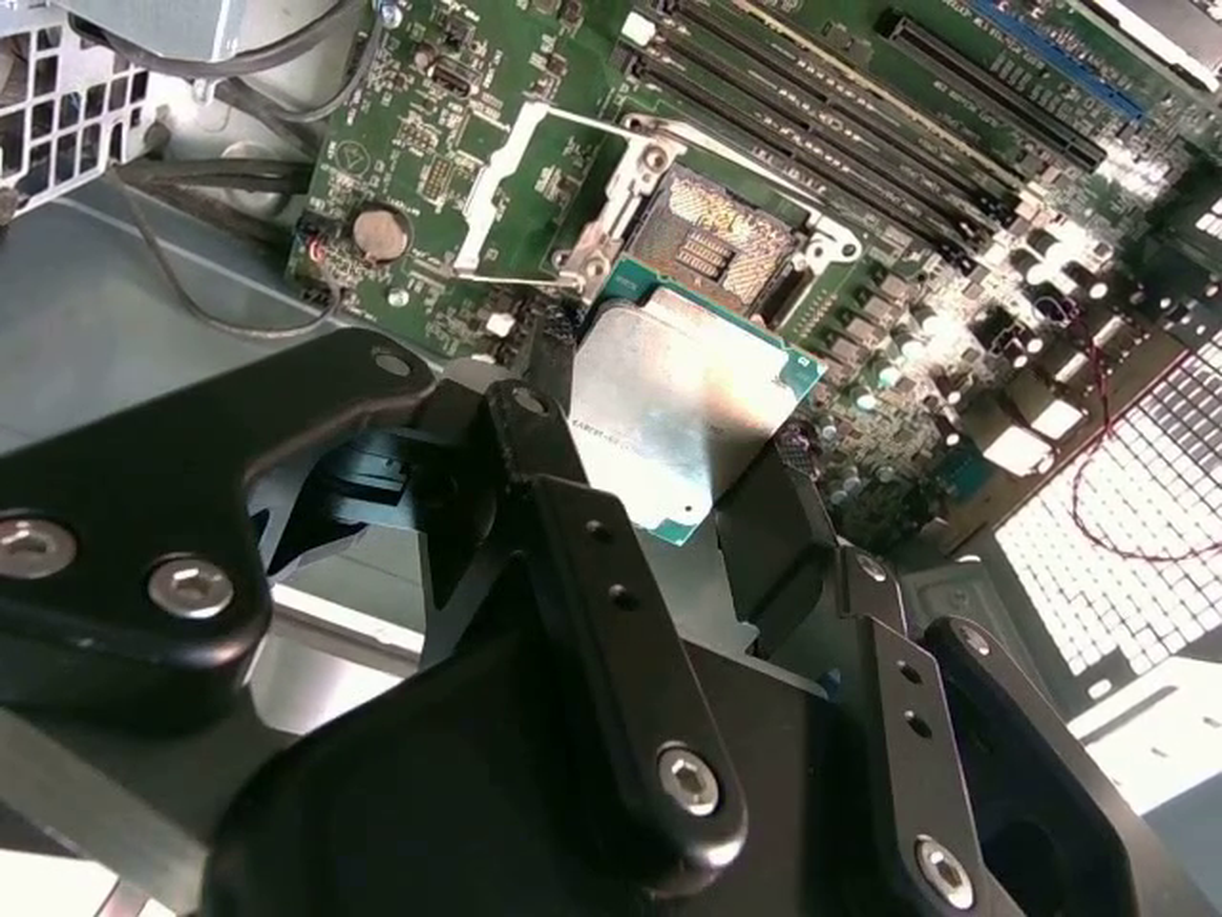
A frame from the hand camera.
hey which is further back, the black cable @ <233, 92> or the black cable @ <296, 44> black cable @ <233, 92>
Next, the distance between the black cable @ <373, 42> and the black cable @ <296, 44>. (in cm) 5.4
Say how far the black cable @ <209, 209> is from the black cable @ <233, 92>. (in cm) 4.9
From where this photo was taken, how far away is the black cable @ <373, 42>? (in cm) 24.9
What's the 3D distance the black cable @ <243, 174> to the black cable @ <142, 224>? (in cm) 4.2
